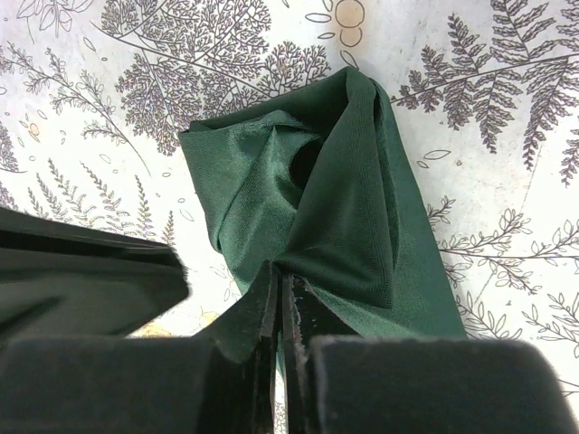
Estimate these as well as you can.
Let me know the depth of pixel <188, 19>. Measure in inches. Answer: Roughly 6.6 in.
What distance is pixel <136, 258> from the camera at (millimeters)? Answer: Around 118 mm.
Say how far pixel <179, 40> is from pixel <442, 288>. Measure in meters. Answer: Looks like 0.154 m.
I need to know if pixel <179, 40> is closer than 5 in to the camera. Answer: No.
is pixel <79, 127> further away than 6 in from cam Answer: Yes.
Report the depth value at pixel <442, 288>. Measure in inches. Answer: 6.0 in, roughly.
